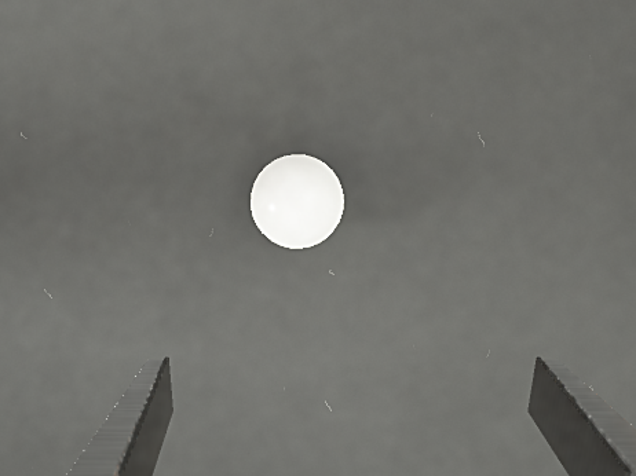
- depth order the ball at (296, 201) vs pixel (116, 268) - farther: Pixel (116, 268).
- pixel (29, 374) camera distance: 30 centimeters.
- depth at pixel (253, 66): 26 centimeters.
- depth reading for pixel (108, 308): 29 centimeters.
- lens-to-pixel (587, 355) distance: 32 centimeters.
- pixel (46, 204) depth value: 28 centimeters.
